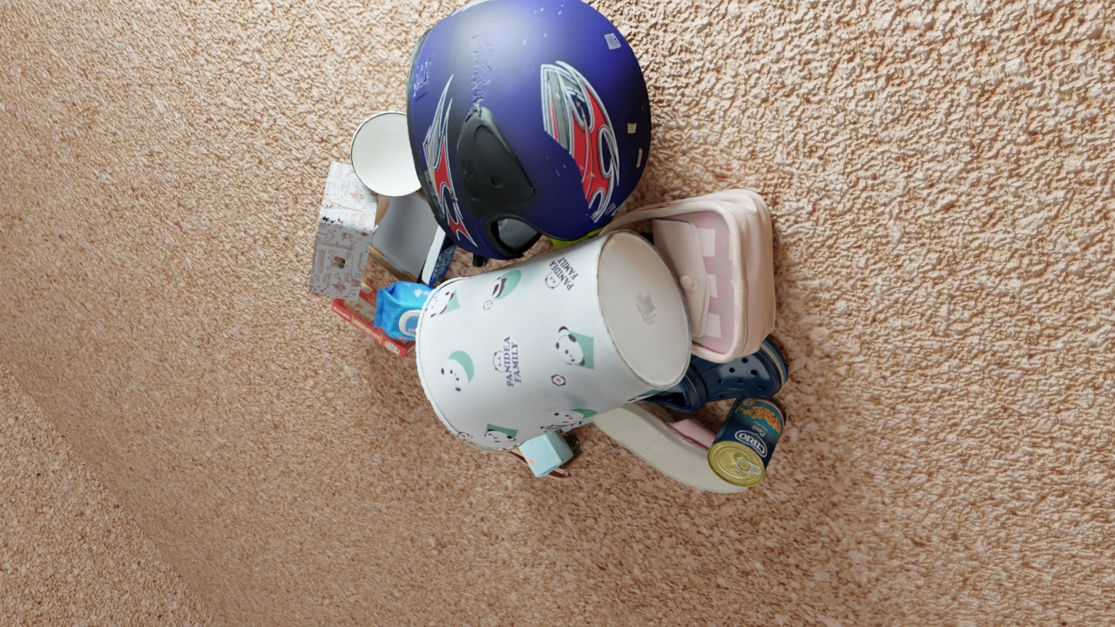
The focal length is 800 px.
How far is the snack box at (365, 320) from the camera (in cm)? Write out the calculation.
Endpoints: (333, 299), (409, 352)
Real size ≈ 15.5 cm
Size in the image = √((409 - 333)² + (352 - 299)²) = 93 px
Depth = focal length × real size / size in the image = 800 × 15.5 / 93 = 133.3 cm
